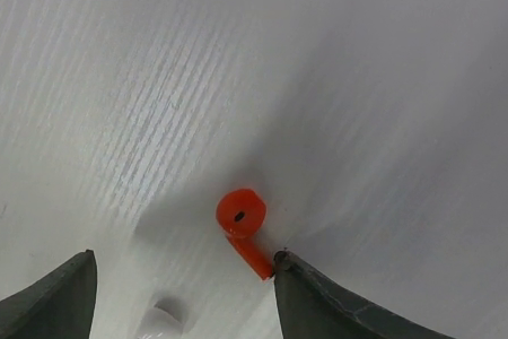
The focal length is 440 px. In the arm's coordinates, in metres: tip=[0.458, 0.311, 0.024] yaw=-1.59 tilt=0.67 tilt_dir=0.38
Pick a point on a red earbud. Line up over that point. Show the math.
Red earbud: pixel (239, 209)
Where the gripper would land: (194, 248)
Gap right in the image ≈ 0.017 m
Gap up in the image ≈ 0.018 m
Image right, in the arm's axes = (cos(yaw), sin(yaw)) = (cos(-1.59), sin(-1.59)) = (-0.019, -1.000)
Image up, in the arm's axes = (-sin(yaw), cos(yaw)) = (1.000, -0.019)
Move = gap right · image right + gap up · image up = 0.017 · (-0.019, -1.000) + 0.018 · (1.000, -0.019) = (0.018, -0.017) m
Goal = tip + move = (0.458, 0.311) + (0.018, -0.017) = (0.476, 0.294) m
Distance to move = √(0.018² + (-0.017)²) = 0.025 m
Lined up before the move (within 0.02 m)? 0.025 ≥ 0.02, so no
